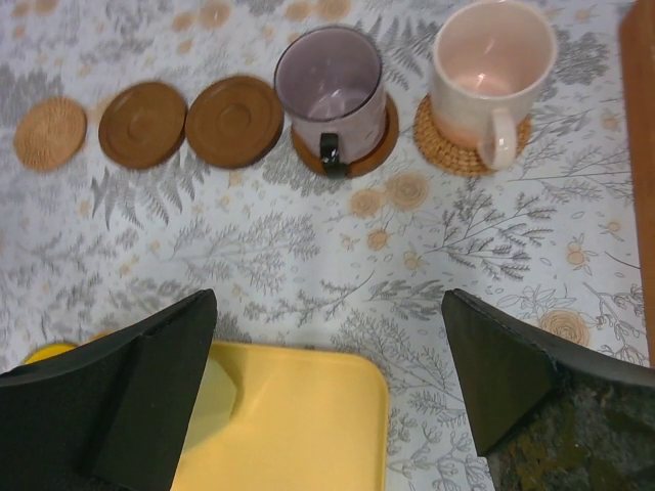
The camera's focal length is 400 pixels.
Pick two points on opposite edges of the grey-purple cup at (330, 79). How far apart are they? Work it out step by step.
Actual size: about 11.3 cm
Opposite edges: (310, 32), (364, 156)
Size in pixels = sqrt((364 - 310)^2 + (156 - 32)^2) = 135 px
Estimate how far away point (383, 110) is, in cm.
34.8
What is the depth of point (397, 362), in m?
0.35
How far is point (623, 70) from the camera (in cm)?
36.7
